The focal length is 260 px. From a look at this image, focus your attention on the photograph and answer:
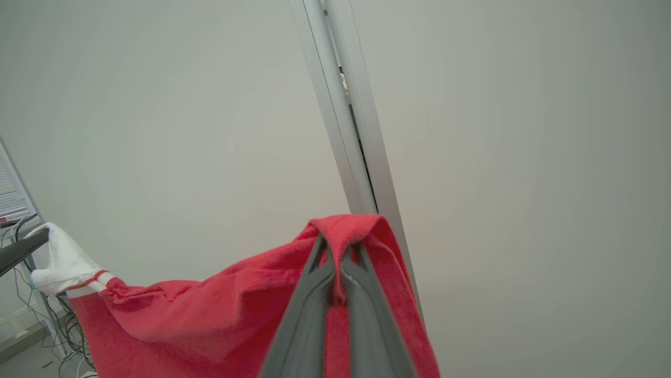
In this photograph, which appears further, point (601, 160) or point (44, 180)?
point (44, 180)

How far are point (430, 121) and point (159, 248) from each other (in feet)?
2.19

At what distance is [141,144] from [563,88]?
705 mm

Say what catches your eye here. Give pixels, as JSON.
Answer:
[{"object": "garment", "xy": [184, 319]}]

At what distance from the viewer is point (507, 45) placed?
0.26 metres

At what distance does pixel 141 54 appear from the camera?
1.531 ft

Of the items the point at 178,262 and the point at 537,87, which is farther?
the point at 178,262

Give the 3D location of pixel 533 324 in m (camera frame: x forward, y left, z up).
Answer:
(0.334, -0.265, -0.153)

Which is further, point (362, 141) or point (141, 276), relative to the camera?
point (141, 276)

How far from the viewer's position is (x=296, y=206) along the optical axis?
0.43m

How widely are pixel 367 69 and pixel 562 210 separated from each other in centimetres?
28.6

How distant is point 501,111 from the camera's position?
282 millimetres

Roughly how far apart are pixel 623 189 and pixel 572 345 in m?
0.21

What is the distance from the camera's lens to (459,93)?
29.4 centimetres

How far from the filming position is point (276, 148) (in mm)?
415

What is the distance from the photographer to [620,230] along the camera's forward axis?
264mm

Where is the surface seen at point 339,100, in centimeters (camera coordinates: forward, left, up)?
(35.3, -0.8, 15.0)

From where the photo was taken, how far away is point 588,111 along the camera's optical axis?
0.25 meters
